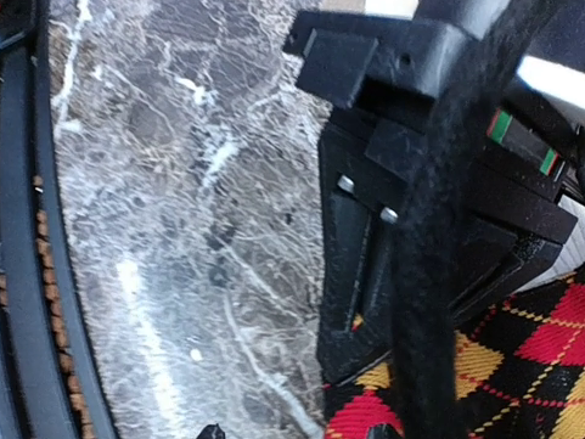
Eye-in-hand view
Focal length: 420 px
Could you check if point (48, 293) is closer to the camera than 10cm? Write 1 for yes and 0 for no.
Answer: 0
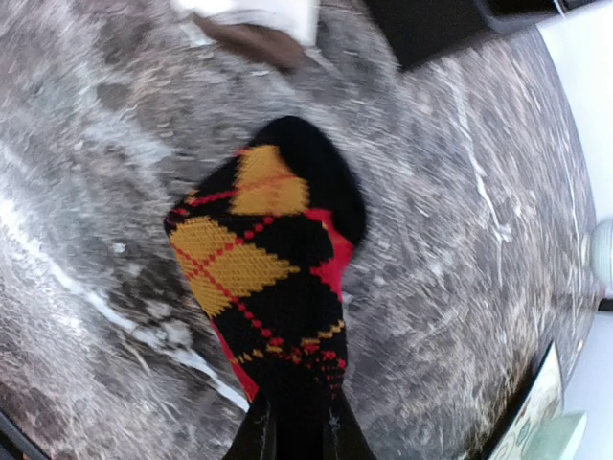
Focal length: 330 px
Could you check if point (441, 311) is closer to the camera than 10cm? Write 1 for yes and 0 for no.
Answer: 0
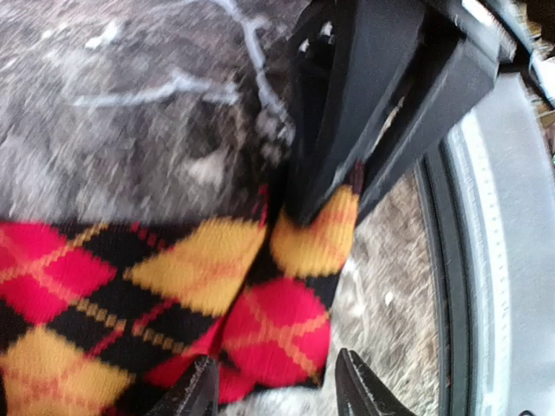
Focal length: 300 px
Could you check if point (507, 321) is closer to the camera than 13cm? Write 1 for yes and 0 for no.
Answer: 0
